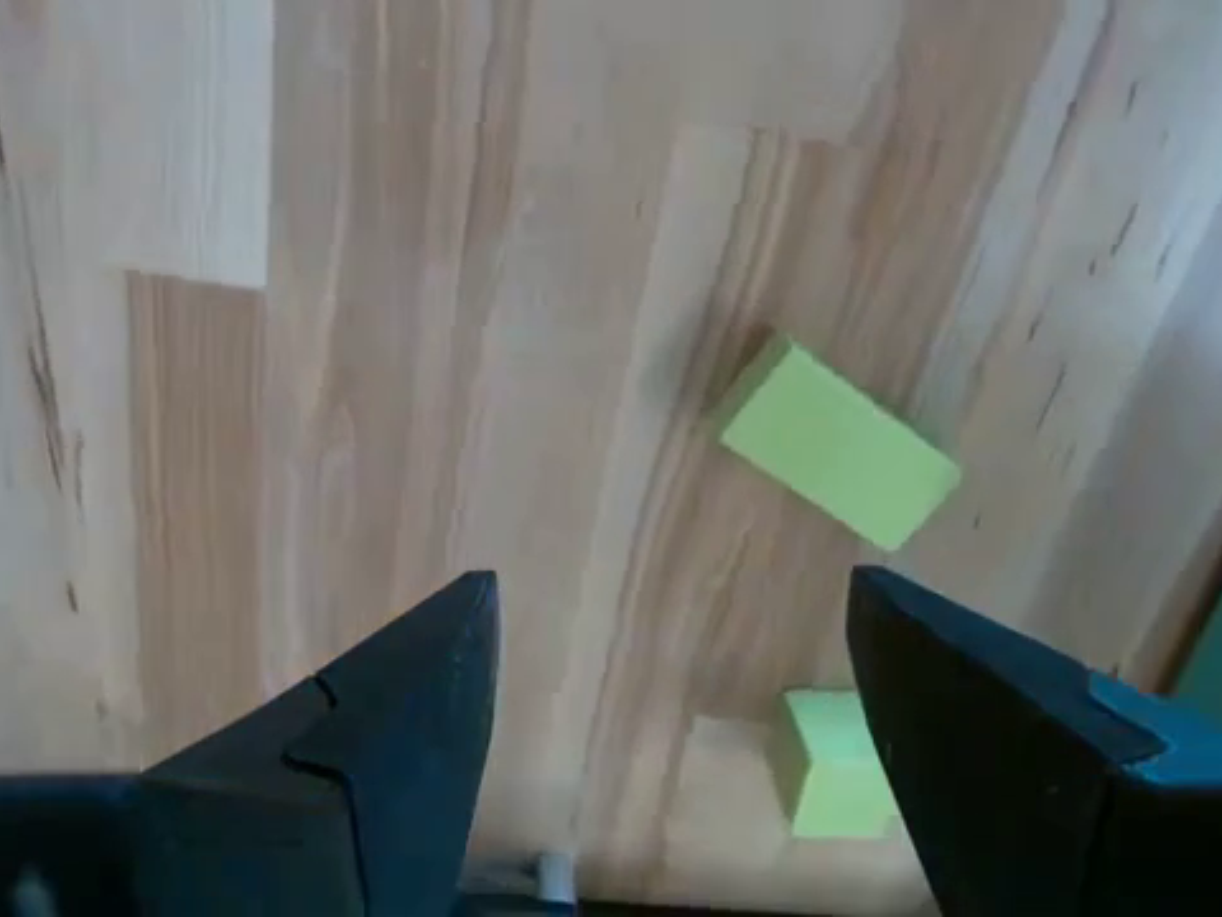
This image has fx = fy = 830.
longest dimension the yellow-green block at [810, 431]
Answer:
6.4 centimetres end to end.
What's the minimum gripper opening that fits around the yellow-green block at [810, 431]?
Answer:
Best guess: 2.9 centimetres.
